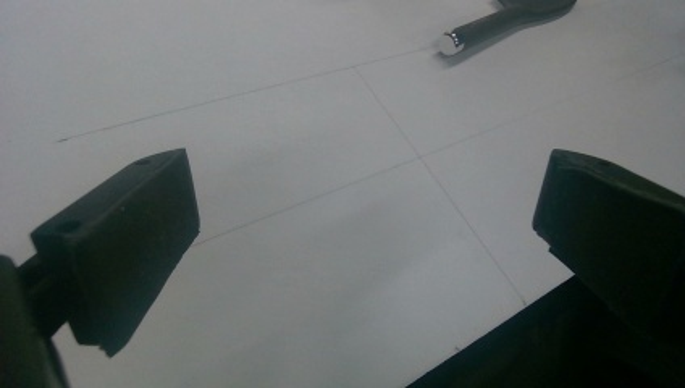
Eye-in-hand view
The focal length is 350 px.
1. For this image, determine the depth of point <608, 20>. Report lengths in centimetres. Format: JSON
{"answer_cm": 36}
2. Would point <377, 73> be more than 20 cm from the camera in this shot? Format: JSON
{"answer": true}
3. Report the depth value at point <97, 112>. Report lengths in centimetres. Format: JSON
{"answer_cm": 21}
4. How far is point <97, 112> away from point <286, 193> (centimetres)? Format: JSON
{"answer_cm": 13}
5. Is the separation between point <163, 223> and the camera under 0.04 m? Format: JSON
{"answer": false}
